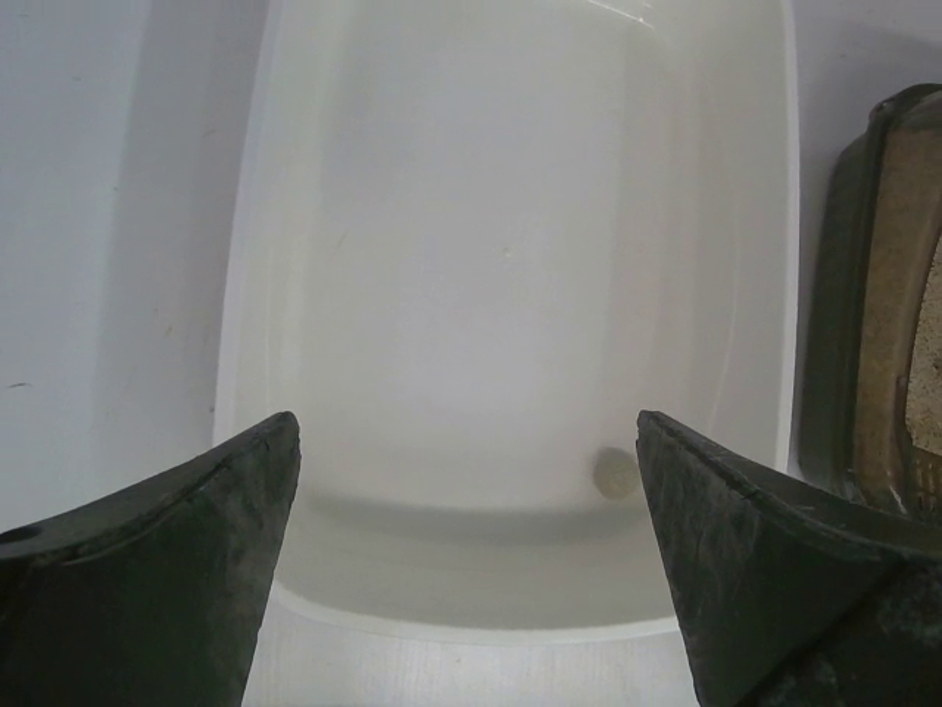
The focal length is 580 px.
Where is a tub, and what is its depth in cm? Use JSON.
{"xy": [515, 236], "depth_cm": 41.2}
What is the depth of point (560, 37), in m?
0.43
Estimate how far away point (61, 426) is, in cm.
34.3
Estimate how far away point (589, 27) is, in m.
0.44
